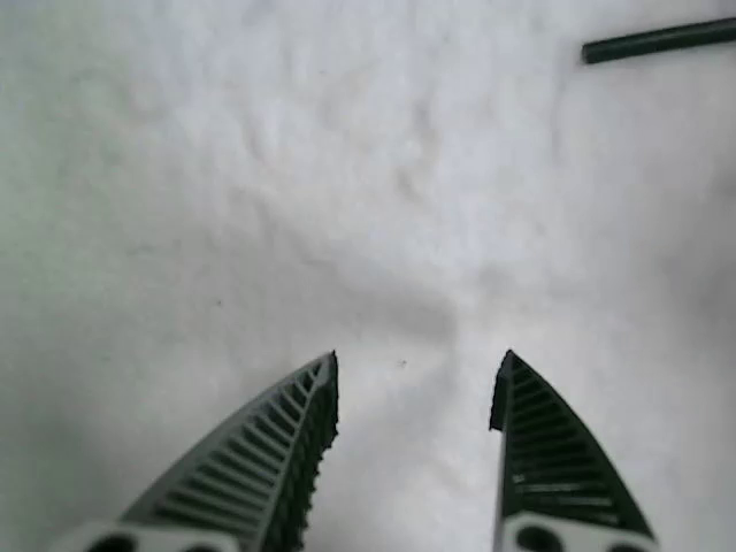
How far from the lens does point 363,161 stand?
0.13 m

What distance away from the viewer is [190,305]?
14.5 cm

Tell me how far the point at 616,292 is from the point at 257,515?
0.10 m

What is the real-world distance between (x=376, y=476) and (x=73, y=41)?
142 millimetres

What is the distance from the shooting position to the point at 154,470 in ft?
0.52

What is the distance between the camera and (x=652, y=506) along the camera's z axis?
0.14 m

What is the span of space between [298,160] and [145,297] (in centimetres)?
5.8

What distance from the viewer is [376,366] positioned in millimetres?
144

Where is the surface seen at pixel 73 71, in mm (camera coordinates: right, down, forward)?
(-77, -53, 134)

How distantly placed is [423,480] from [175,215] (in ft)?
0.33

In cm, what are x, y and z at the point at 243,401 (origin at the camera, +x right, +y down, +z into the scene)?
(-3.7, 3.6, 15.1)

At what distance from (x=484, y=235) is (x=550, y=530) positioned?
7.6 cm

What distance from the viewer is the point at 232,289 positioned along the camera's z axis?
143 mm

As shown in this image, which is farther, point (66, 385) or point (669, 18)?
point (66, 385)

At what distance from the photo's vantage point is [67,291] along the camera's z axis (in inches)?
5.81

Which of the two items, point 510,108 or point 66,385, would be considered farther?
point 66,385

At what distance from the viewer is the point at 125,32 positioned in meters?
0.13

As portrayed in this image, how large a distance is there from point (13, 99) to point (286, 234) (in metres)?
0.08

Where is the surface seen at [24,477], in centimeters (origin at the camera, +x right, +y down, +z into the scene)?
(-10.8, 6.3, 16.2)

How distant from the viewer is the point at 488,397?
0.14m

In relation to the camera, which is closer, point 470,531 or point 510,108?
point 510,108
